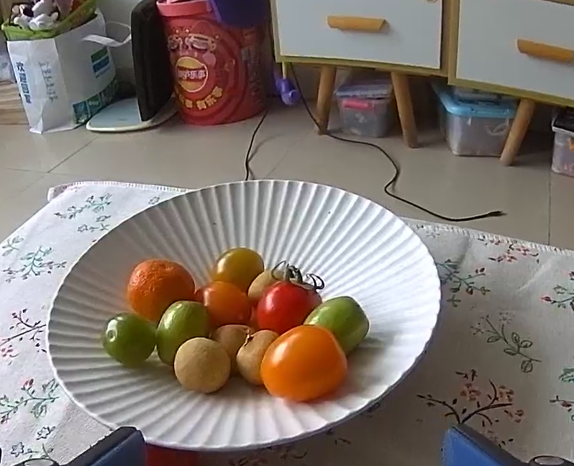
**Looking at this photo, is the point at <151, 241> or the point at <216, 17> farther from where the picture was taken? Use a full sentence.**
Checking the point at <151, 241> against the point at <216, 17>, the farther from the camera turns out to be the point at <216, 17>.

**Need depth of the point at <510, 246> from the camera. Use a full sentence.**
The picture puts the point at <510, 246> at a depth of 0.34 m.

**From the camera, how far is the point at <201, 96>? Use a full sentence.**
The picture puts the point at <201, 96> at a depth of 1.32 m.

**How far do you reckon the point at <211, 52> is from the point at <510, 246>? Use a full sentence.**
Going straight from the point at <211, 52> to the point at <510, 246> covers 1.07 m.

